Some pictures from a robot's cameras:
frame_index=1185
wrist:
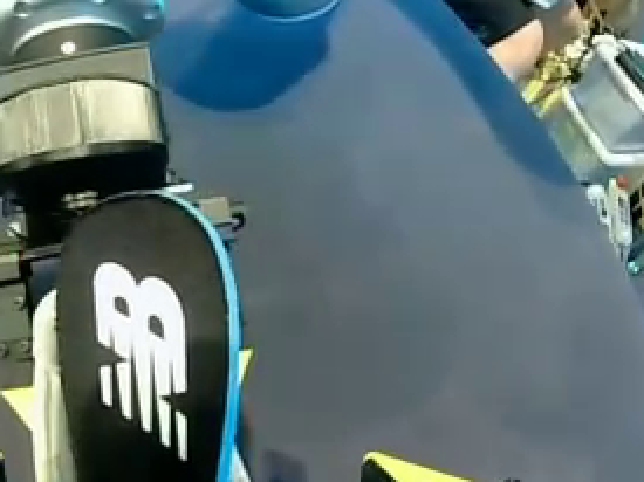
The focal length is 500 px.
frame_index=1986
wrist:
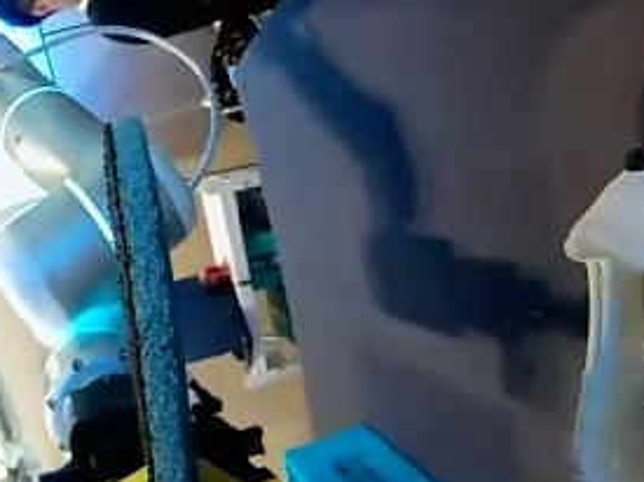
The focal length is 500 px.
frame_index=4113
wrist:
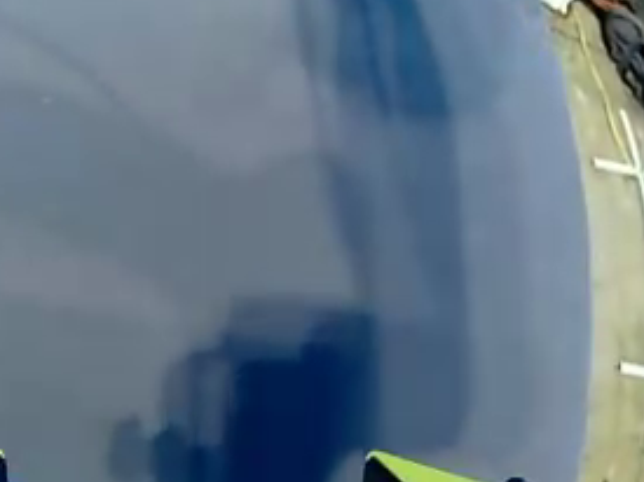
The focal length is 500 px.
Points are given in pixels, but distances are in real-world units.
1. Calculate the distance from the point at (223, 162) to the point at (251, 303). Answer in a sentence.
The straight-line distance between the point at (223, 162) and the point at (251, 303) is 110 millimeters.
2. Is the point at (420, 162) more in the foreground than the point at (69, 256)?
No
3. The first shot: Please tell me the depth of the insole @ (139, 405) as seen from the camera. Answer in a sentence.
In camera coordinates, the insole @ (139, 405) has a depth of 136 millimeters.
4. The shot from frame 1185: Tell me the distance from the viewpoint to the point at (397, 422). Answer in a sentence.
Relative to the camera, the point at (397, 422) sits at a depth of 272 millimeters.
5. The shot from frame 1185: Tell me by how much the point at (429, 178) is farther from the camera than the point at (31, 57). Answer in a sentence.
With the point at (31, 57) set to zero depth, the point at (429, 178) sits at 186 millimeters.
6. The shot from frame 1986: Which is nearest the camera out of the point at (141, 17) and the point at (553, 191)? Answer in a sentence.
From the camera's viewpoint, the closer of the point at (141, 17) and the point at (553, 191) is the point at (553, 191).
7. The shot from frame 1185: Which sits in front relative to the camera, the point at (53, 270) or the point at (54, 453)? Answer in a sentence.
Of the point at (53, 270) and the point at (54, 453), the one in front from the camera's view is the point at (54, 453).
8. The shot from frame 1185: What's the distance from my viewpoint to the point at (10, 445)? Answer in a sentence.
The point at (10, 445) has a depth from the camera of 210 millimeters.
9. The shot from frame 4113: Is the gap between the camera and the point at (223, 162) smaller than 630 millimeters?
Yes
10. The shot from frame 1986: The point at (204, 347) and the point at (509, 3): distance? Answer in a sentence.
As the crow flies, the point at (204, 347) to the point at (509, 3) is 1578 millimeters.
